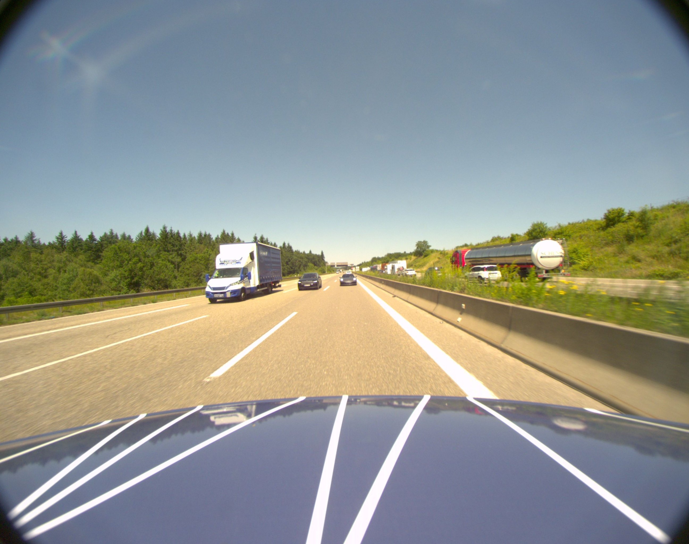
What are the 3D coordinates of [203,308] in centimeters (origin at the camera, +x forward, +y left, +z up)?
(1322, 779, -183)

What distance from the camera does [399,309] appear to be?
10.0 m

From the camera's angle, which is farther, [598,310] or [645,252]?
[645,252]

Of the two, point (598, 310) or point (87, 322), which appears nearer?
point (598, 310)

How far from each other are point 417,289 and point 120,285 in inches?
2835

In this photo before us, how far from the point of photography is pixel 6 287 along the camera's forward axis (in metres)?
49.5

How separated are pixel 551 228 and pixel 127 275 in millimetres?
91902

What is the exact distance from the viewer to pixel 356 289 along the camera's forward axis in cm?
2145

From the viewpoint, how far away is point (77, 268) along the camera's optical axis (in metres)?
56.8

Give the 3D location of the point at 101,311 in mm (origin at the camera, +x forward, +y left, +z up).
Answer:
(14351, 14504, -2154)

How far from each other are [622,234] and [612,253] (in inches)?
111

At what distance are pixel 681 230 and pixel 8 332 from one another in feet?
149

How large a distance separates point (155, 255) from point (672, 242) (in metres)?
95.3

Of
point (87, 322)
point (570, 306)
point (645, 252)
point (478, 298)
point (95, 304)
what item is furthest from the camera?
point (645, 252)

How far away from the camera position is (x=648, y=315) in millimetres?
3377

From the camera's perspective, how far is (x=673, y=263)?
19457 mm

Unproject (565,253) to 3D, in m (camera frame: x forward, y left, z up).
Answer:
(17.95, -16.33, 1.57)

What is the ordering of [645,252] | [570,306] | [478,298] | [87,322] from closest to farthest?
[570,306] → [478,298] → [87,322] → [645,252]

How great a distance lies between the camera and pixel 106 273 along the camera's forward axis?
62.5 m

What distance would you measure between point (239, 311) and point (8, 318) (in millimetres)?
10833

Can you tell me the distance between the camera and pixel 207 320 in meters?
9.28

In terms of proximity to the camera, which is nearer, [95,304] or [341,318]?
[341,318]

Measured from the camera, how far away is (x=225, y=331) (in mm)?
7287
